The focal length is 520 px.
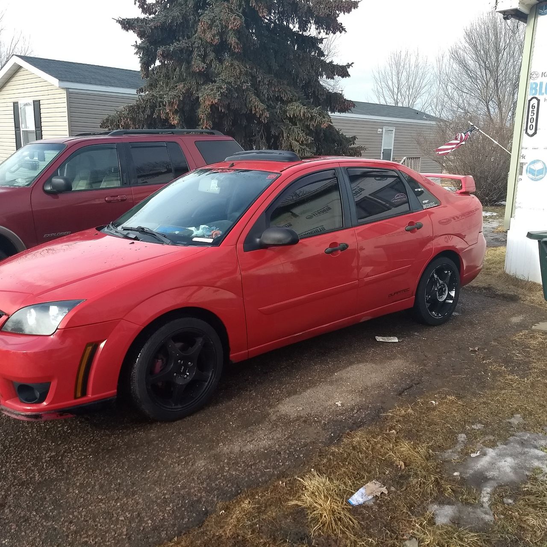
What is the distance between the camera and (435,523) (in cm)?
248

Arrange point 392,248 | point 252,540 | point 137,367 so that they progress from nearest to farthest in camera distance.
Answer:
1. point 252,540
2. point 137,367
3. point 392,248

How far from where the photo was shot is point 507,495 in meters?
2.68

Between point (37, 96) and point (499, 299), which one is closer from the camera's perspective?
point (499, 299)

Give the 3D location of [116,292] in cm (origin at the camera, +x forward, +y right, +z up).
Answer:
(306, -92, -11)

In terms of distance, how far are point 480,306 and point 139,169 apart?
4502 mm

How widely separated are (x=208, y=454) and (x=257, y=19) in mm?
11884

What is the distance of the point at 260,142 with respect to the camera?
12.6m

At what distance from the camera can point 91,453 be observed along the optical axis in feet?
10.2

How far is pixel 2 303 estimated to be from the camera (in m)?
3.11

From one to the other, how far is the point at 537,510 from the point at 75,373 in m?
2.50

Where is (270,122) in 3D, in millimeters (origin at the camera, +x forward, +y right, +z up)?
(12383, -66, 3586)

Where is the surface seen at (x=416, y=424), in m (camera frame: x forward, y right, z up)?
(3.37, 0.92, -0.97)

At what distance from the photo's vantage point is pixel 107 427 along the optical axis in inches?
133

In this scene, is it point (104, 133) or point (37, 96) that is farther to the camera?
point (37, 96)

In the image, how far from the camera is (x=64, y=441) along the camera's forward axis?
3248mm

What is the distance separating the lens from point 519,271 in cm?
705

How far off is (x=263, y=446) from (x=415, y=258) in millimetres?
2462

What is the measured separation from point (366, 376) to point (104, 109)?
572 inches

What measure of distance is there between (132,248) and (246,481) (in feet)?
5.76

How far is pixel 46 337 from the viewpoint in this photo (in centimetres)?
288

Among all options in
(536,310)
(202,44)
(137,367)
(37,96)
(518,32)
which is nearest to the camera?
(137,367)

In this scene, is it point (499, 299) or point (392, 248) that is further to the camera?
point (499, 299)
